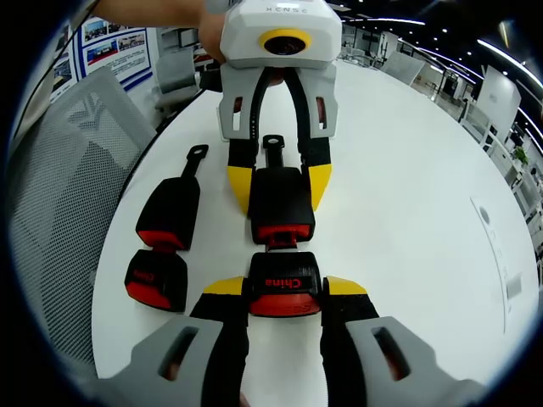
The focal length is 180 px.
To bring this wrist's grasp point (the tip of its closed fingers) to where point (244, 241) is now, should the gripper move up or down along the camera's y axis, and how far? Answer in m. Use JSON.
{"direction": "up", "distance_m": 0.026}

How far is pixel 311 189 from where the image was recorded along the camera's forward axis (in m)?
0.158

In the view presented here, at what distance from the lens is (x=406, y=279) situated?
13.1 cm

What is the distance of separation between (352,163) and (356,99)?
0.965 feet

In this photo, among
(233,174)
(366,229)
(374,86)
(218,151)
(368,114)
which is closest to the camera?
(233,174)

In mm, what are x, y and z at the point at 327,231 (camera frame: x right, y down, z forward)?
(48, 28, 165)

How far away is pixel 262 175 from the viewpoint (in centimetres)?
16.8

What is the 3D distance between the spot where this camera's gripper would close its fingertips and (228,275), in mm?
45

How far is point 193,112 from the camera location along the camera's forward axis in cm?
32.8

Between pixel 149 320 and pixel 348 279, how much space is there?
0.585ft

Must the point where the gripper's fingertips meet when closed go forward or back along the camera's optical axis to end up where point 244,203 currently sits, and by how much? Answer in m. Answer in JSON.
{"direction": "forward", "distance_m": 0.036}

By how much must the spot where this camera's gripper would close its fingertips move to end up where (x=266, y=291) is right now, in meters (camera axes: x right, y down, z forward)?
(-0.011, -0.005, -0.022)

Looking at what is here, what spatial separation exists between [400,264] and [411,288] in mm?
29

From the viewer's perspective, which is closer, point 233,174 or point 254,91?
point 254,91

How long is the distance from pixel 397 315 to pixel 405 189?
0.560ft

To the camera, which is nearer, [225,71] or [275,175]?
[225,71]

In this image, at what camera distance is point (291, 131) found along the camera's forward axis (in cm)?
27.0

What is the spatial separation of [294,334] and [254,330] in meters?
0.031

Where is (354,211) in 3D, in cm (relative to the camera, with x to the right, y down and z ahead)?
(8.2, 1.1, 18.1)

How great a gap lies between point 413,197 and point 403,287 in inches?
5.28

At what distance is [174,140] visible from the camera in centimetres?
26.0

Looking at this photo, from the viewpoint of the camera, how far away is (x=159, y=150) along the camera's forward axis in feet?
0.794

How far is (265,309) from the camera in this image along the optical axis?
9.9cm

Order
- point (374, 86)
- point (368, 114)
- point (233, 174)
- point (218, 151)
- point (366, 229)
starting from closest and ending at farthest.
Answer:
point (233, 174), point (366, 229), point (218, 151), point (368, 114), point (374, 86)

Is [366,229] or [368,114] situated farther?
[368,114]

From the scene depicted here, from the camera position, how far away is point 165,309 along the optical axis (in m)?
0.096

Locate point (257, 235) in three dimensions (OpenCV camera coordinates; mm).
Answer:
(-16, 27, 140)
